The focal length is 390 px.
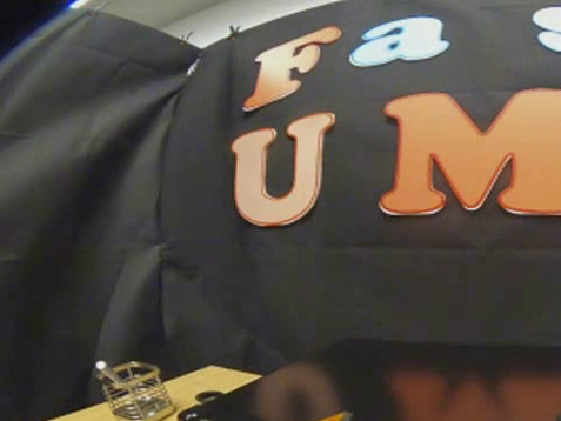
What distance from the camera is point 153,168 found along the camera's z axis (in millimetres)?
1077

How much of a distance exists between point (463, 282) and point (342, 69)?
600mm

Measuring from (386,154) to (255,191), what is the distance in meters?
0.33

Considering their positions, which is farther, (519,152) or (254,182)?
(254,182)

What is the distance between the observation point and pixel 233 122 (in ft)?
3.36

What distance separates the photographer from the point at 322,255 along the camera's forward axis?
765 millimetres

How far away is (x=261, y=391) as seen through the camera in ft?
0.70

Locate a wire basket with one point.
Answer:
[138, 394]

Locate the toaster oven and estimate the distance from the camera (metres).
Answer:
(495, 403), 0.150 metres

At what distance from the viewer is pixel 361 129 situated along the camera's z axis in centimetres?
75.6

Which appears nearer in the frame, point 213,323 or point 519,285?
point 519,285

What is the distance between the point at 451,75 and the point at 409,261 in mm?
424

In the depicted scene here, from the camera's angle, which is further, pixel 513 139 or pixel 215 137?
pixel 215 137

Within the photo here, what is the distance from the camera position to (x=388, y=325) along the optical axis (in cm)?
65.4

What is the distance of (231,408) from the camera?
0.19 meters

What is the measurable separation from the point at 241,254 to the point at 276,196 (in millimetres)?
176

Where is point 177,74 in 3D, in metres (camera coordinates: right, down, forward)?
(-0.393, -0.508, 1.166)

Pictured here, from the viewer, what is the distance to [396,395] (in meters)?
0.18

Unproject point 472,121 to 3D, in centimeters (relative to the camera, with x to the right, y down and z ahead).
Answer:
(32.1, -19.7, 61.8)
